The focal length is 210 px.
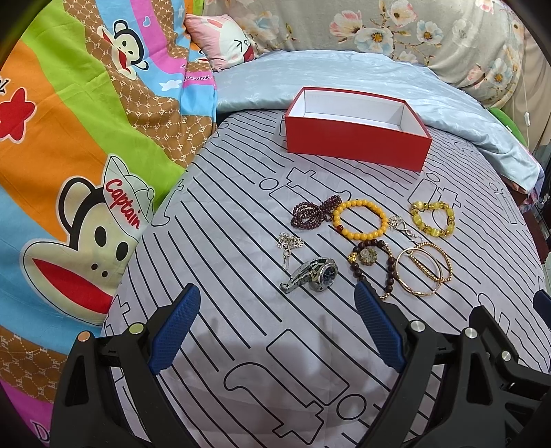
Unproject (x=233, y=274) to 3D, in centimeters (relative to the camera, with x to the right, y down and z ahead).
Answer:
(-4.3, 5.2, 21.0)

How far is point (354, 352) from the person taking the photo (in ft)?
0.49

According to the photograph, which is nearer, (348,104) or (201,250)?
(201,250)

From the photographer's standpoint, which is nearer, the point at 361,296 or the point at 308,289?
the point at 361,296

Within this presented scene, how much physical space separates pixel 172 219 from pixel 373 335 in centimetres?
26.5

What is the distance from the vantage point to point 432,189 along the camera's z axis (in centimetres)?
25.5

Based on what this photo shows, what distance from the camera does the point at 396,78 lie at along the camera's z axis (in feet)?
1.97

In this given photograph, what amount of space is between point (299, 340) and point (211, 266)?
0.12 m

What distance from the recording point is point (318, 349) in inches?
6.15

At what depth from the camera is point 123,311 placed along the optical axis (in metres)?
0.18

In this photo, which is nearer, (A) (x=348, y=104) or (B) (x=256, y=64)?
(A) (x=348, y=104)

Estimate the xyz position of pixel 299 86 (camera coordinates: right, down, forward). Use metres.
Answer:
(0.064, -0.360, 0.469)

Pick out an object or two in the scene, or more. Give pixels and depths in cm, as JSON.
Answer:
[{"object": "empty red box", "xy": [358, 135], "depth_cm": 27.3}]

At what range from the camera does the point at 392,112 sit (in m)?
0.37

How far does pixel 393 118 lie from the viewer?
1.243ft

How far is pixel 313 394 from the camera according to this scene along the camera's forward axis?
130mm

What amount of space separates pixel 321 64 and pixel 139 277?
0.95m

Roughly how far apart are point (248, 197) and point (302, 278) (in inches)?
5.19
